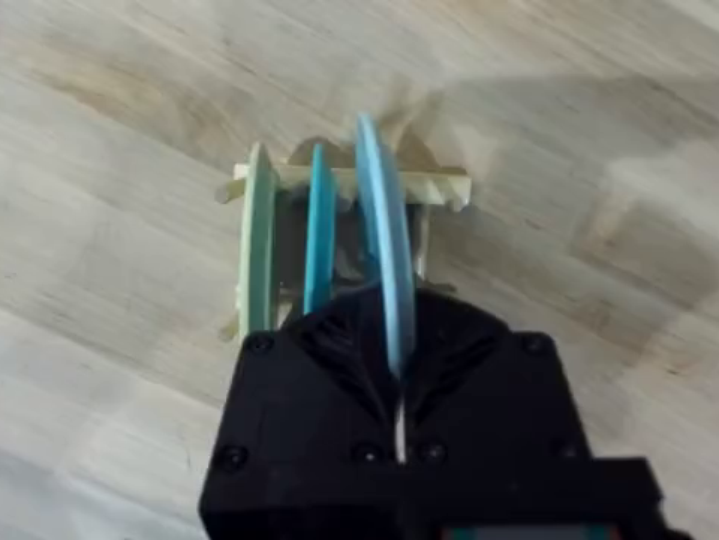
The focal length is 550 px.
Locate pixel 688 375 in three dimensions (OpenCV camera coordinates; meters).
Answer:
(0.196, 0.063, 0.315)

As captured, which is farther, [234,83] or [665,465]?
[665,465]

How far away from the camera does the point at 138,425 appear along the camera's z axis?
1.170 ft

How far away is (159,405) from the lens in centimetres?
35.2

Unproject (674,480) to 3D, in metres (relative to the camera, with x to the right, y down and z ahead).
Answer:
(0.198, 0.132, 0.333)

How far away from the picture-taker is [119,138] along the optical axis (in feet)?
1.02

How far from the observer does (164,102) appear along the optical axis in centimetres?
30.5

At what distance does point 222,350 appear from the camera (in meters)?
0.34

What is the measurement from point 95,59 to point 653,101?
0.30 metres

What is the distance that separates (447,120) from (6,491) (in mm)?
369

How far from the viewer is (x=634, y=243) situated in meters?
0.30

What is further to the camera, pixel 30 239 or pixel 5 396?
pixel 5 396

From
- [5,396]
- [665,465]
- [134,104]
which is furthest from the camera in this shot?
[5,396]

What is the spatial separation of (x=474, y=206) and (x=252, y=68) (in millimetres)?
141

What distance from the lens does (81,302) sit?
339 millimetres

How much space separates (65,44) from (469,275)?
0.25 m

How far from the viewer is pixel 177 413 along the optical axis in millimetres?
352
